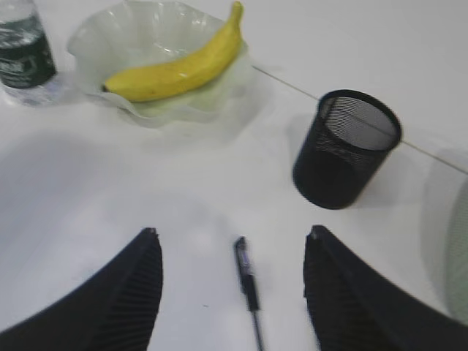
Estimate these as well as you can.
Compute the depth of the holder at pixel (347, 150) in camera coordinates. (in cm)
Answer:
32.7 centimeters from the camera.
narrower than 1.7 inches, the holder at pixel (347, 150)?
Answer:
No.
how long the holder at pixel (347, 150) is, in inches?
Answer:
Looks like 5.0 inches.
